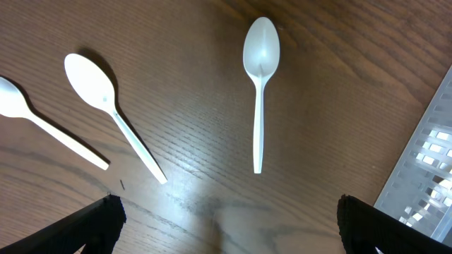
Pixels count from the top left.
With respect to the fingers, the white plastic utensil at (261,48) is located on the right.
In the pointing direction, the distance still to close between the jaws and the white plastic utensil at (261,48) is 0.17 m.
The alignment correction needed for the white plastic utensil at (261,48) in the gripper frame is 0.04 m right and 0.04 m up.
